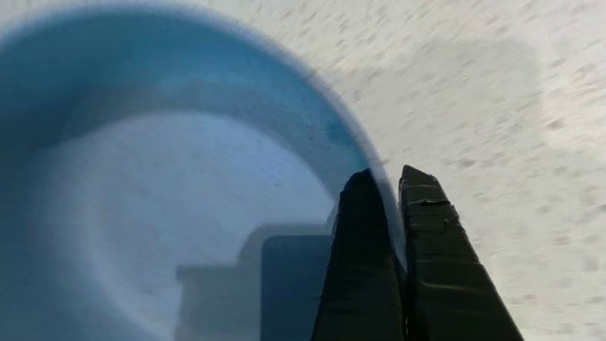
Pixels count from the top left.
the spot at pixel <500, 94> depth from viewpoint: 0.178 metres.
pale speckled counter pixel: <571, 122>
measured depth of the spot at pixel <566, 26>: 0.181 metres.
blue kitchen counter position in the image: No blue kitchen counter in view.
